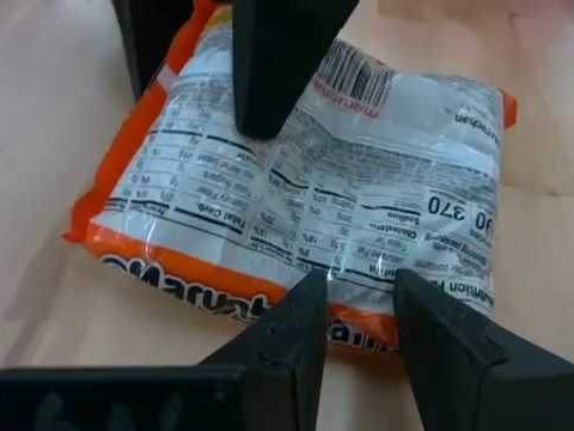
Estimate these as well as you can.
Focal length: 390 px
Can you tell me whether the spot at pixel <32, 359> or the spot at pixel <561, 187> is closer to the camera?
spot at pixel <32, 359>

Work out how far the spot at pixel <279, 348> is from the camera's viewpoint. Measure in centimeters. Just the number.
6.3

The spot at pixel <49, 272> is less than 20 cm from camera, true?
Yep.

Does the spot at pixel <126, 384> or the spot at pixel <37, 272> sit farther from the camera?
spot at pixel <37, 272>

How far away does the spot at pixel <26, 102> sit from the point where this was shot? Measure in centimeters. Just the number.
16.2

